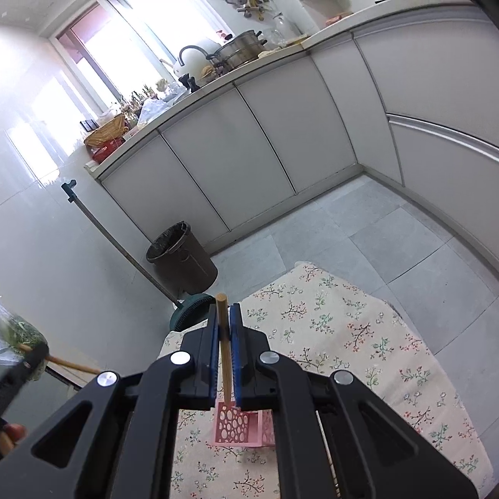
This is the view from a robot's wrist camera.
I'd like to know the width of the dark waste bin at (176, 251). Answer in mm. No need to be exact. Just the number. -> 224
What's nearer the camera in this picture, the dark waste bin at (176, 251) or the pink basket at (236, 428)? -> pink basket
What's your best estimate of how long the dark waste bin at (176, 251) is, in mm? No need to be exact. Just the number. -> 375
